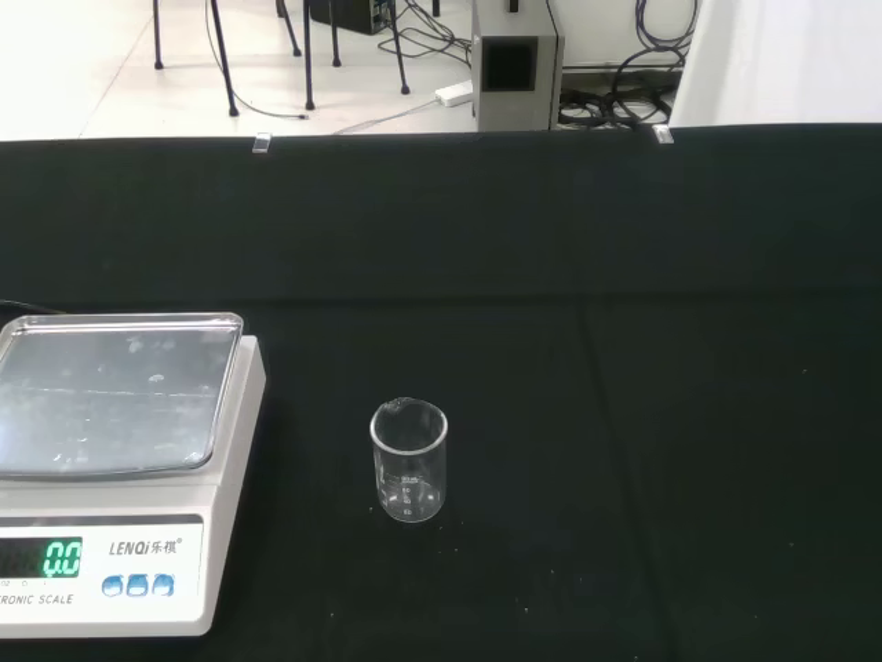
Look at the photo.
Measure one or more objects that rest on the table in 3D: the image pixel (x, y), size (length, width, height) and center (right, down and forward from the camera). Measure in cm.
- clear glass beaker: [408, 435]; [5.6, 5.1, 7.6]; [-2.2, 9.3, 59.8] cm

